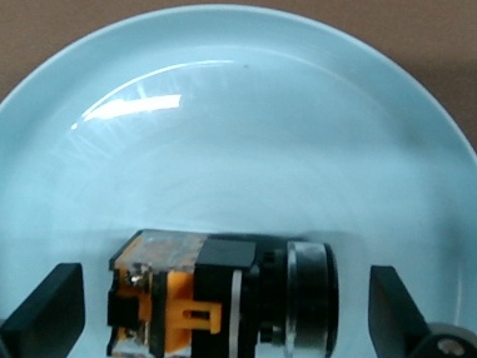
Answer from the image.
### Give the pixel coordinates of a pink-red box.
The camera can't see the pink-red box from here.

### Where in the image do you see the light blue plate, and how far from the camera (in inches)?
(227, 118), 7 inches

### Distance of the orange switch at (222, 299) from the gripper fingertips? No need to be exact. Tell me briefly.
Roughly 1 inch.

